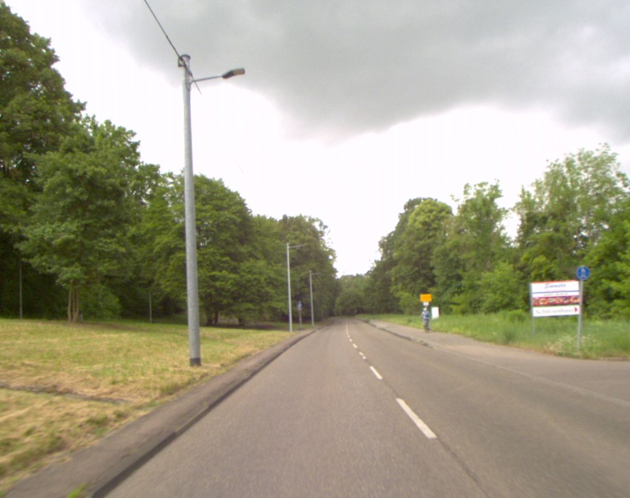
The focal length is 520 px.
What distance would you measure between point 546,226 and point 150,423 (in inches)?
2292

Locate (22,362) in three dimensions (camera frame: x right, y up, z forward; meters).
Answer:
(-6.70, -2.62, 11.73)

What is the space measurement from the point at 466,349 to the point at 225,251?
35229mm

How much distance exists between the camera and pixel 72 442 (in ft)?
21.3

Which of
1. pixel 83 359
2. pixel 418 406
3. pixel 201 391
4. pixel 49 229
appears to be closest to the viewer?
pixel 418 406

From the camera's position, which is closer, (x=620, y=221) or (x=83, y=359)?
(x=83, y=359)

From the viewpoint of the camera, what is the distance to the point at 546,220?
2339 inches

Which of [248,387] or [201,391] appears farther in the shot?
[248,387]

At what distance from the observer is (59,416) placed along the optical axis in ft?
24.5

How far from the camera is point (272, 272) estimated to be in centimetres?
5525

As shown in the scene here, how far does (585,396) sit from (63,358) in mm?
12068

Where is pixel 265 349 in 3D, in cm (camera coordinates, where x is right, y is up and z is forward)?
(-238, -487, 2460)

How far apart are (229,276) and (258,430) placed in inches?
1725

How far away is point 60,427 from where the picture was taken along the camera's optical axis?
6919mm

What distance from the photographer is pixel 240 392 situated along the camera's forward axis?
1146 centimetres

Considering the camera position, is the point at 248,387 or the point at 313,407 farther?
the point at 248,387

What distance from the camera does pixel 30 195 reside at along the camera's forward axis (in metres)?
28.2

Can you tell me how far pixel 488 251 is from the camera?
68.2 meters

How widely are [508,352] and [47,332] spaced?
16.6 meters

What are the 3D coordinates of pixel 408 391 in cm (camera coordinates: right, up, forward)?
(191, -294, 1049)

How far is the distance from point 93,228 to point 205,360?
393 inches

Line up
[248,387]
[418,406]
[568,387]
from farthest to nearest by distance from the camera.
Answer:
[248,387] > [568,387] > [418,406]

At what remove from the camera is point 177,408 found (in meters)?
9.16
